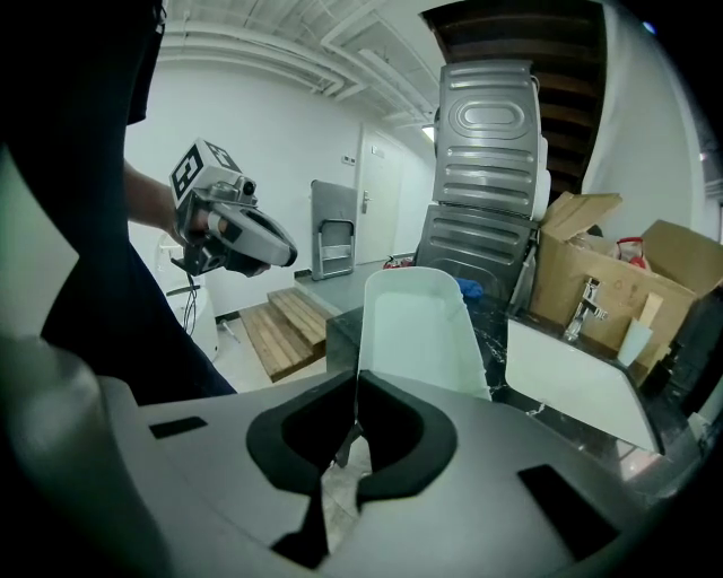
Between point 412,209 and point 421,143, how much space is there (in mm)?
1507

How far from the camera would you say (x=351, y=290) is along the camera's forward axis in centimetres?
186.3

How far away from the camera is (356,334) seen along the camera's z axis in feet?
0.89

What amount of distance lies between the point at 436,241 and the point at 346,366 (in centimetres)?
79.5

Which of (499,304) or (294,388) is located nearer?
(294,388)

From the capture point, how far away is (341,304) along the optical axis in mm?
1569

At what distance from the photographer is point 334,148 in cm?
181.1

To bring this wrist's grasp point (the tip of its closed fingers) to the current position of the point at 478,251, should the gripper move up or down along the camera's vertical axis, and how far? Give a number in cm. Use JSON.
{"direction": "up", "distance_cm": 21.6}

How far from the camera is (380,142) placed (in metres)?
2.25

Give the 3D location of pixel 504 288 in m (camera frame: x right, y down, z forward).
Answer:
(0.658, 0.012, 0.656)

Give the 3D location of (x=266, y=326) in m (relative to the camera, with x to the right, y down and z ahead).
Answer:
(-0.868, 0.373, 1.411)

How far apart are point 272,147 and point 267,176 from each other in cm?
32.8

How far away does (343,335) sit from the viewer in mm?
266

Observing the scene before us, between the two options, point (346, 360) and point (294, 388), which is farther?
point (346, 360)

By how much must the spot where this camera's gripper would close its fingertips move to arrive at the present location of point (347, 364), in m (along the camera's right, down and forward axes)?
(-0.017, 0.077, 0.162)

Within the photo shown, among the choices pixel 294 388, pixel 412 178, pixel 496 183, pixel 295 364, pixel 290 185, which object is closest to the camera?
pixel 294 388

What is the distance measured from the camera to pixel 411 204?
335.2cm

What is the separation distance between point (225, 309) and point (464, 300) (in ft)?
6.60

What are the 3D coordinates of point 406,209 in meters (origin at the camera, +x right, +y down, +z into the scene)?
(0.904, -1.563, 3.262)

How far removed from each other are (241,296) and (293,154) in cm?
163.9

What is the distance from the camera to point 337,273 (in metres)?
2.16

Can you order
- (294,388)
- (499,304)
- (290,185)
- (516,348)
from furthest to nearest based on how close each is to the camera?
1. (290,185)
2. (499,304)
3. (516,348)
4. (294,388)

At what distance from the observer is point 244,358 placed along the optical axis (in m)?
1.16

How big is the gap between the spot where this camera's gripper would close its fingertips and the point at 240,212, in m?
0.20

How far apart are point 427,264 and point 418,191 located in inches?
128.89

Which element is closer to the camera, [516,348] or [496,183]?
[516,348]

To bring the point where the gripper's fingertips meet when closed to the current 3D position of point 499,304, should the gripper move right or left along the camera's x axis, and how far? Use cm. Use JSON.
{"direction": "right", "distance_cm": 43.0}
